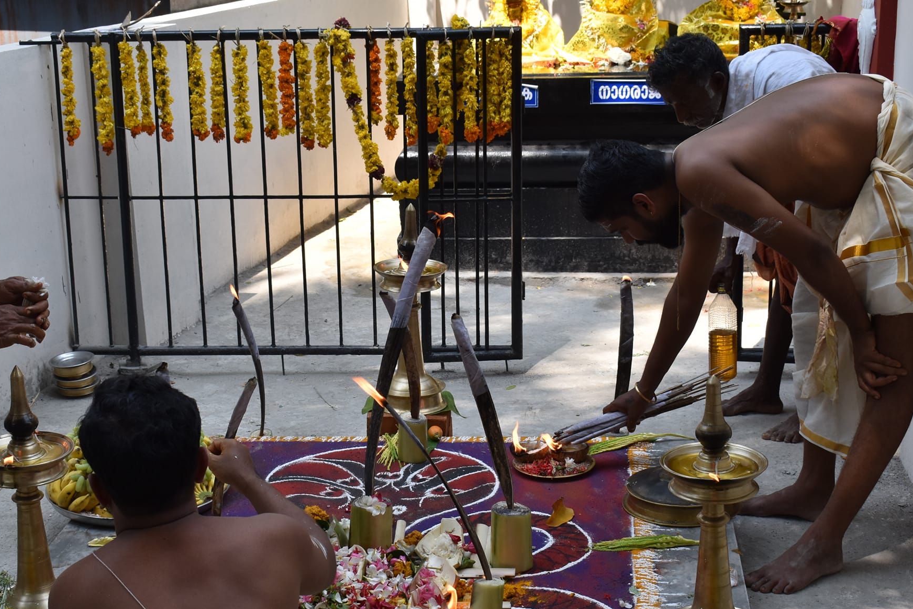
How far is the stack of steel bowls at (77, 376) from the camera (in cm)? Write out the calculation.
Opposite edges: (53, 375), (97, 376)
Physical size ≈ 22.3 cm
Size in pixels = sqrt((97 - 53)^2 + (376 - 375)^2) = 44 px
Focal length ≈ 1050 px
Distance = focal length * physical size / size in pixels = 1050 * 22.3 / 44 = 532.2 cm
